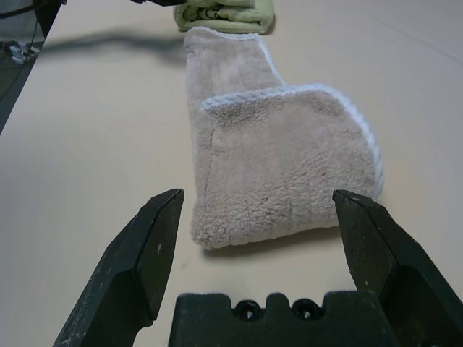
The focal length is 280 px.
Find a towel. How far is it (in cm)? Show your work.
Pixel: (226, 16)
Endpoints: (174, 16), (273, 16)
Span in the image = 273 - 174 = 99 px
Actual span ≈ 16.2 cm
Distance from the camera = focal length · actual span / span in the image = 280 · 16.2 / 99 = 45.8 cm
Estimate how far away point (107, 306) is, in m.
0.068
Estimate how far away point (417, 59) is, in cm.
41.3
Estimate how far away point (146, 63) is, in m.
0.379
